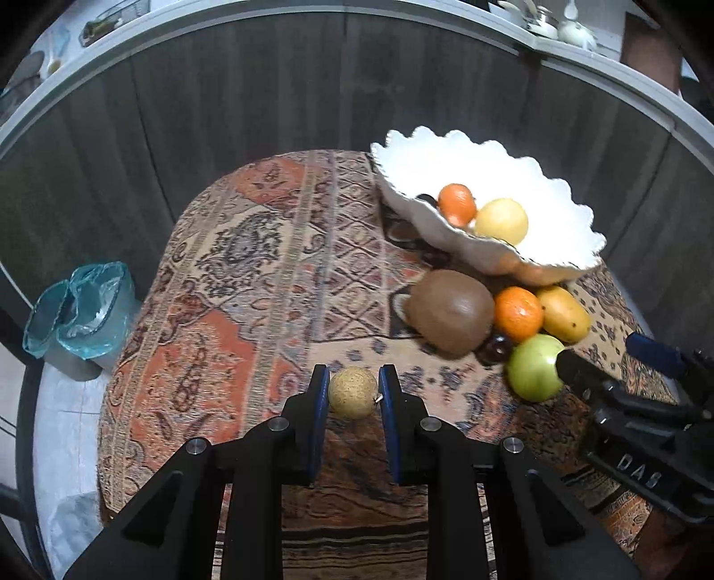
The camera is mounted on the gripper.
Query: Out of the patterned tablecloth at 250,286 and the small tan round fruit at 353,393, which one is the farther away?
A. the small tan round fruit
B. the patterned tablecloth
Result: B
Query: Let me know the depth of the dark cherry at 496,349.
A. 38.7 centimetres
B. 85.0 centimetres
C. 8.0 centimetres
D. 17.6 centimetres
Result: D
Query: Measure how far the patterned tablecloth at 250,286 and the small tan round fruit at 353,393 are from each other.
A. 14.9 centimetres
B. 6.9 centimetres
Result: A
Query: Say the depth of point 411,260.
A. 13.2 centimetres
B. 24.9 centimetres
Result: B
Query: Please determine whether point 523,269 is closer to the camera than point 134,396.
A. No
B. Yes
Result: A
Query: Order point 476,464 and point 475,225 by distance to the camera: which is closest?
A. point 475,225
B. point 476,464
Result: B
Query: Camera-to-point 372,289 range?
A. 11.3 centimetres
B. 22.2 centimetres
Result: B
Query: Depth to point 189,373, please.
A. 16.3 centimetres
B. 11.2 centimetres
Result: A
